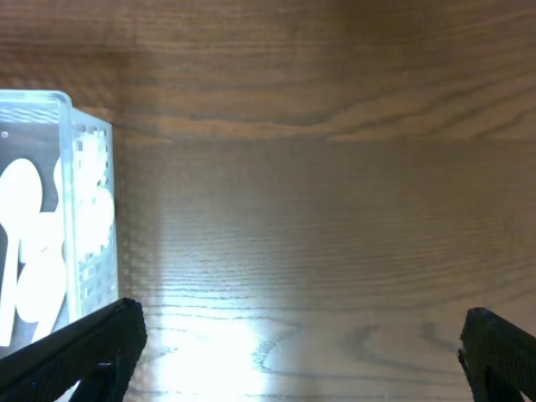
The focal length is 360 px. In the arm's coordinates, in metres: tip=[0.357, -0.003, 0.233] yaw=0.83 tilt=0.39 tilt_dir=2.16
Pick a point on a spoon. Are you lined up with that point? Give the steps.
Spoon: pixel (19, 189)
Spot straight below the gripper: (276, 222)
Gap right in the image ≈ -0.224 m
Gap up in the image ≈ 0.031 m
Image right, in the arm's axes = (cos(yaw), sin(yaw)) = (cos(0.83), sin(0.83)) = (0.675, 0.738)
Image up, in the arm's axes = (-sin(yaw), cos(yaw)) = (-0.738, 0.675)
Move = gap right × image right + gap up × image up = -0.224 × (0.675, 0.738) + 0.031 × (-0.738, 0.675) = (-0.174, -0.144) m
New position = tip + move = (0.357, -0.003) + (-0.174, -0.144) = (0.183, -0.147) m
Distance to move = √((-0.174)² + (-0.144)²) = 0.226 m
Lined up (within 0.02 m)? 0.226 ≥ 0.02, so no
